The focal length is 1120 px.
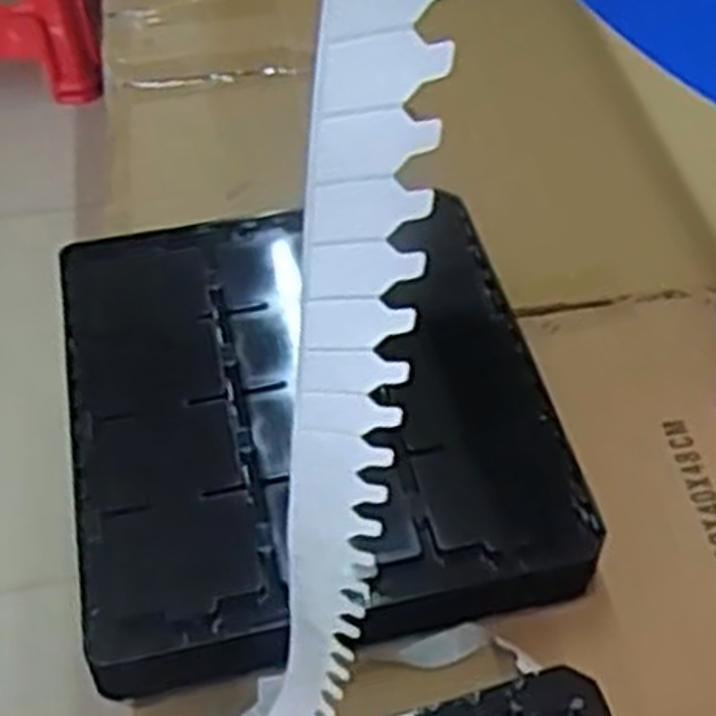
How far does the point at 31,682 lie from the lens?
1.59 m

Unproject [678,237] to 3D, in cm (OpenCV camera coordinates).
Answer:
(30.1, -11.3, 104.1)

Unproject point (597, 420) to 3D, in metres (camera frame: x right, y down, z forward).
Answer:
(0.194, 0.051, 0.905)

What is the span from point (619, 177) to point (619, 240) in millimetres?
63

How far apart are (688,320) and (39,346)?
139.2cm

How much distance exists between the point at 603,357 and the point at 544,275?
0.16 metres

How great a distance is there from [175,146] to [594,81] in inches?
16.84

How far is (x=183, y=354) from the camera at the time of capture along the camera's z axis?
0.87m

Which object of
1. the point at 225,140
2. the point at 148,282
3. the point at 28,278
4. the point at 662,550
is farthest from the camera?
the point at 28,278

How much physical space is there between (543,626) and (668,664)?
8.9 centimetres

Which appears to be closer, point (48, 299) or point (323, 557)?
point (323, 557)

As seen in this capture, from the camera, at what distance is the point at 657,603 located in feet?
2.65

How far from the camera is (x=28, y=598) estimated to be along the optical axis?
5.269ft

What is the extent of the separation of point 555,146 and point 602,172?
0.05m

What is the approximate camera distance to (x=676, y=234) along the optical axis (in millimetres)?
1040

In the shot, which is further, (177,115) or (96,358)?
(177,115)

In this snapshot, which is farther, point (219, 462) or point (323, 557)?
point (219, 462)

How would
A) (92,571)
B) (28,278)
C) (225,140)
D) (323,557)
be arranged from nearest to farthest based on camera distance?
(323,557) < (92,571) < (225,140) < (28,278)

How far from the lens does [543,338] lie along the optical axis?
37.53 inches

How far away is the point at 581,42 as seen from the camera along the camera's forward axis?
0.95 meters

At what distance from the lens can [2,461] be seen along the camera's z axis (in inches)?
78.03

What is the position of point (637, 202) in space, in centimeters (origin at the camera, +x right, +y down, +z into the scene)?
(26.2, -14.6, 103.4)

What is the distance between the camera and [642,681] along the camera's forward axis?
77.8 centimetres
